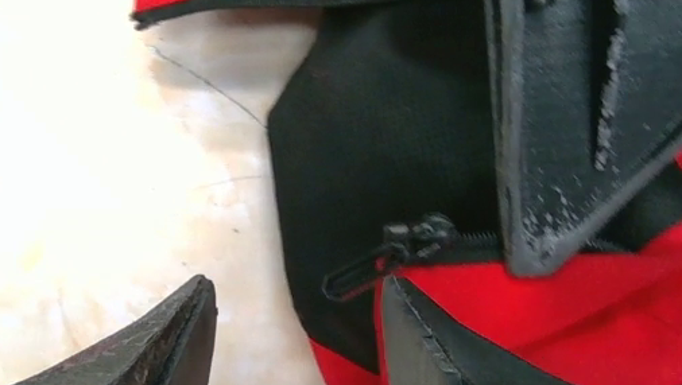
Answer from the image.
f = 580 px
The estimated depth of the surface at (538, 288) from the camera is 0.160 meters.
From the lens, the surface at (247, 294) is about 0.252 meters away.
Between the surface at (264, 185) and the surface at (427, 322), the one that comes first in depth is the surface at (427, 322).
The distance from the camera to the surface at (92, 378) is 0.082 meters.
